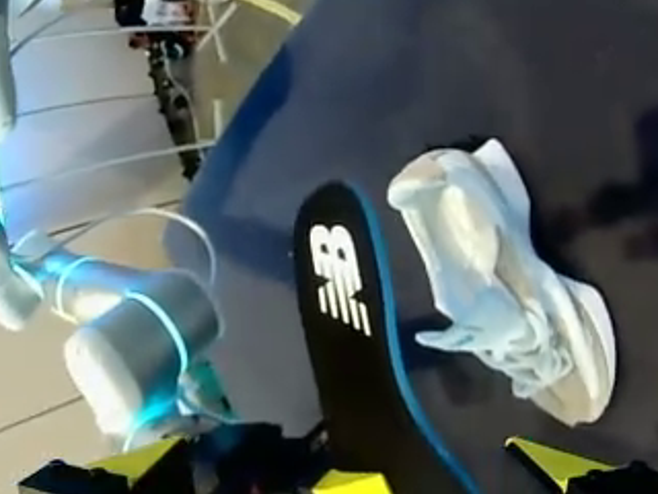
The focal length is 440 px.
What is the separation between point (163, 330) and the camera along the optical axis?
0.402m

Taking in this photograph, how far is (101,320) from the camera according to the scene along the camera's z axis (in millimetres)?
377

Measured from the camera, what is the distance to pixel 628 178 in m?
0.302

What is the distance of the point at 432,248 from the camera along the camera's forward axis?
1.254 ft

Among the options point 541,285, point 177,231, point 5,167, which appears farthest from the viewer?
point 5,167

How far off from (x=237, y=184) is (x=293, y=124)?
0.194m

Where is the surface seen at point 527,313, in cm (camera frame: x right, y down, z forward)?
(14.6, 4.8, 29.5)

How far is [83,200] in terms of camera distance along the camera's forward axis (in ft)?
6.630

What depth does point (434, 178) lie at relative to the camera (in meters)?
0.334

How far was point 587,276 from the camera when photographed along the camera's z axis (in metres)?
0.348

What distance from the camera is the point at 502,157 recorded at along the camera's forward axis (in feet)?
1.224

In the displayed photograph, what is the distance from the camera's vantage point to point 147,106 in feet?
8.153

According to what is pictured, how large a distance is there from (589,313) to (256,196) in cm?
54.1

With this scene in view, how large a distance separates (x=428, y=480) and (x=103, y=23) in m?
3.080

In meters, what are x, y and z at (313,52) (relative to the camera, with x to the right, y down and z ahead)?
(-0.022, -0.260, 0.541)

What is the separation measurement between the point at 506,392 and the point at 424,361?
117 mm

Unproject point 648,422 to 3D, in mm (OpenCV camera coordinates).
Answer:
(311, 165, 313)

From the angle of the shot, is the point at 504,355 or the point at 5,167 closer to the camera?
the point at 504,355

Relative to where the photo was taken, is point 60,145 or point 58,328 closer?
point 58,328

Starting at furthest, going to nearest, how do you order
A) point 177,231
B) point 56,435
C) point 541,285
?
point 56,435
point 177,231
point 541,285

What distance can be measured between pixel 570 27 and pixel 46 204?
2277 millimetres

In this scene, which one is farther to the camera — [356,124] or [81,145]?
[81,145]

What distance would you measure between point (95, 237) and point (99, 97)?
36.26 inches
